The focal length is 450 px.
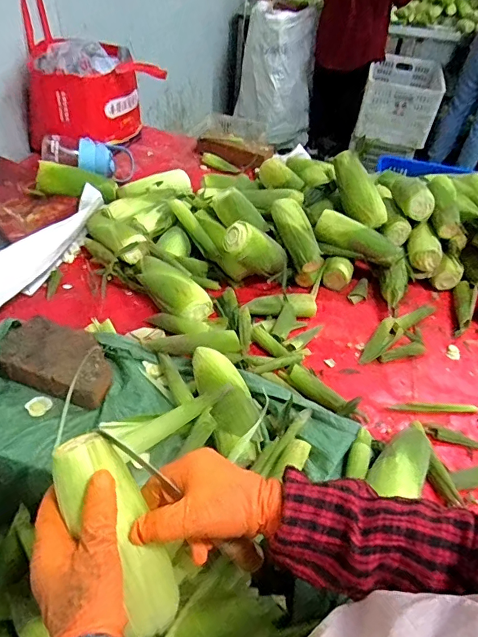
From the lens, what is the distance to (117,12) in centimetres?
193.4

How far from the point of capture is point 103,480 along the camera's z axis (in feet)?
1.14

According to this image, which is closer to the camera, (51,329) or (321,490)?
(321,490)

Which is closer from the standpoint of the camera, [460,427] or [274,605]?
[274,605]

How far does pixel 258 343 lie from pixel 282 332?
51 millimetres

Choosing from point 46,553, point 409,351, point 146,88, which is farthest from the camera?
point 146,88

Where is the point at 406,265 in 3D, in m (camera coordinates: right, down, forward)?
(0.369, -0.117, 0.987)

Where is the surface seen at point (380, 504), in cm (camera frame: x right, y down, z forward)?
(12.0, 15.7, 37.9)

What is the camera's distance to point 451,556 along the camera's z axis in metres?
0.34

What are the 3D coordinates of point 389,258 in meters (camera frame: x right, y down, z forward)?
(0.324, -0.129, 0.967)

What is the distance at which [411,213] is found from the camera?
39.67 inches

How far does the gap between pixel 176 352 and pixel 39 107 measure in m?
0.84

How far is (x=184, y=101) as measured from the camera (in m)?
2.50

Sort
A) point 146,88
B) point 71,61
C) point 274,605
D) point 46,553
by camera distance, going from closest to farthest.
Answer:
point 46,553, point 274,605, point 71,61, point 146,88

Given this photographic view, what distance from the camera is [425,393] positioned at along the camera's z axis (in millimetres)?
803

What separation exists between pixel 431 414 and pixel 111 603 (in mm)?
595

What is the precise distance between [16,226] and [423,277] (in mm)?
917

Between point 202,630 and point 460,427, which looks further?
point 460,427

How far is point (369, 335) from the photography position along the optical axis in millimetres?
892

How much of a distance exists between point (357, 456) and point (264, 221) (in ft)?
1.83

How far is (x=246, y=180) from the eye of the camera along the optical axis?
123.9 centimetres

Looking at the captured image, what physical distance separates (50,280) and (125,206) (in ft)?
0.78

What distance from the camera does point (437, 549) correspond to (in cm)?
34.2
